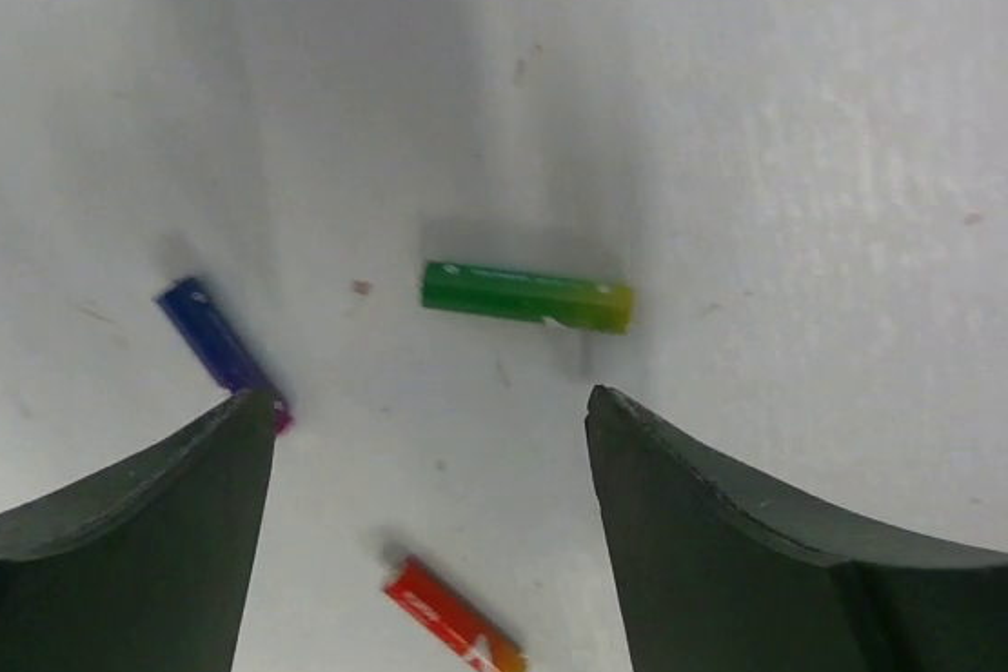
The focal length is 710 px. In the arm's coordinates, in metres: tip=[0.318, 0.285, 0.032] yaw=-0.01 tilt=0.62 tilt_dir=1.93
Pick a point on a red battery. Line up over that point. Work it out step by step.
Red battery: at (416, 589)
Going straight down, the gripper lands at: (445, 380)
Offset right in the image ≈ -0.006 m
Offset up in the image ≈ -0.055 m
Image right, in the arm's axes = (cos(yaw), sin(yaw)) = (cos(-0.01), sin(-0.01)) = (1.000, -0.010)
Image up, in the arm's axes = (-sin(yaw), cos(yaw)) = (0.010, 1.000)
Move = offset right × image right + offset up × image up = -0.006 × (1.000, -0.010) + (-0.055) × (0.010, 1.000) = (-0.007, -0.055) m
Goal = tip + move = (0.318, 0.285) + (-0.007, -0.055) = (0.311, 0.230) m
Length of the move = √((-0.007)² + (-0.055)²) = 0.055 m
Lined up before the move (within 0.02 m)? 0.055 ≥ 0.02, so no
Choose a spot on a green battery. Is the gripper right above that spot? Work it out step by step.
Green battery: at (518, 295)
Going straight down, the gripper lands at: (445, 380)
Offset right in the image ≈ 0.017 m
Offset up in the image ≈ 0.024 m
Image right, in the arm's axes = (cos(yaw), sin(yaw)) = (cos(-0.01), sin(-0.01)) = (1.000, -0.010)
Image up, in the arm's axes = (-sin(yaw), cos(yaw)) = (0.010, 1.000)
Move = offset right × image right + offset up × image up = 0.017 × (1.000, -0.010) + 0.024 × (0.010, 1.000) = (0.017, 0.024) m
Goal = tip + move = (0.318, 0.285) + (0.017, 0.024) = (0.335, 0.309) m
Length of the move = √(0.017² + 0.024²) = 0.029 m
Lined up (within 0.02 m)? 0.029 ≥ 0.02, so no
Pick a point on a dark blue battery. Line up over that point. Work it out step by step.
Dark blue battery: at (191, 307)
Going straight down, the gripper lands at: (445, 380)
Offset right in the image ≈ -0.057 m
Offset up in the image ≈ 0.017 m
Image right, in the arm's axes = (cos(yaw), sin(yaw)) = (cos(-0.01), sin(-0.01)) = (1.000, -0.010)
Image up, in the arm's axes = (-sin(yaw), cos(yaw)) = (0.010, 1.000)
Move = offset right × image right + offset up × image up = -0.057 × (1.000, -0.010) + 0.017 × (0.010, 1.000) = (-0.057, 0.018) m
Goal = tip + move = (0.318, 0.285) + (-0.057, 0.018) = (0.261, 0.303) m
Length of the move = √((-0.057)² + 0.018²) = 0.060 m
Lined up before the move (within 0.02 m)? 0.060 ≥ 0.02, so no
